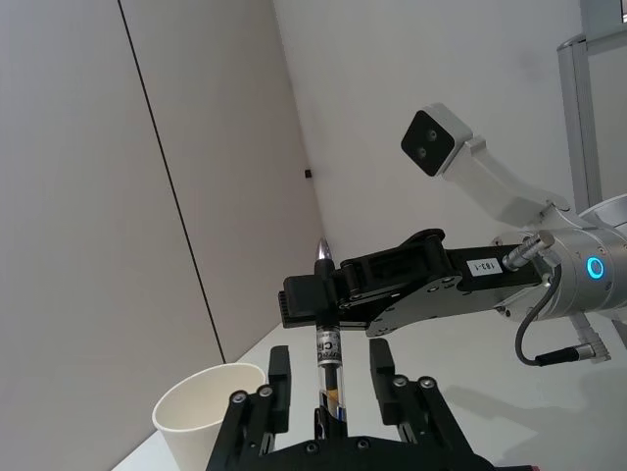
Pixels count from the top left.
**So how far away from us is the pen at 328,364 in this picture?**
Somewhere near 6.3 inches.

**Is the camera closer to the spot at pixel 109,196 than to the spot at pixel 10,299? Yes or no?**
no

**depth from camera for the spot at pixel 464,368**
That's 18.2 inches.

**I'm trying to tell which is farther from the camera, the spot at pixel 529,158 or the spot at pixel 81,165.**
The spot at pixel 529,158 sits farther back.

